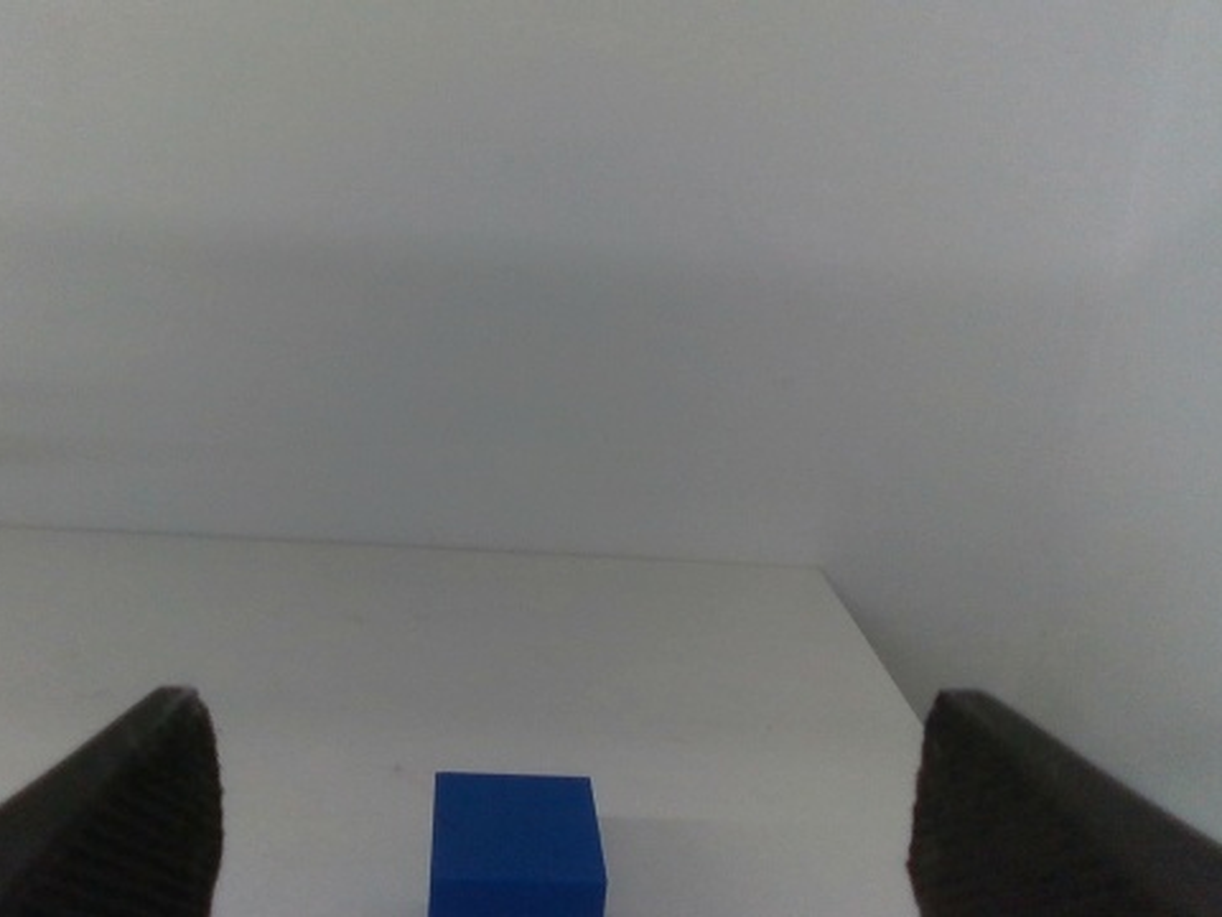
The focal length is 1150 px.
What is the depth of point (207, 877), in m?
0.113
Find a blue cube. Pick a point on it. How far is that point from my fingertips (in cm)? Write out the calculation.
Where the fingertips would meet: pixel (577, 764), depth ≈ 11.9 cm
Blue cube: pixel (515, 844), depth ≈ 33.8 cm
Ahead = object depth − fingertip depth = 33.8 − 11.9 = 21.9 cm
Right of the fingertips ≈ -0.6 cm
Down from the fingertips ≈ 8.2 cm
Distance = √(ahead² + right² + down²) = √(21.9² + (-0.6)² + 8.2²) = 23.4 cm
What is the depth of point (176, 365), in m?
0.638
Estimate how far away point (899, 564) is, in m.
0.691
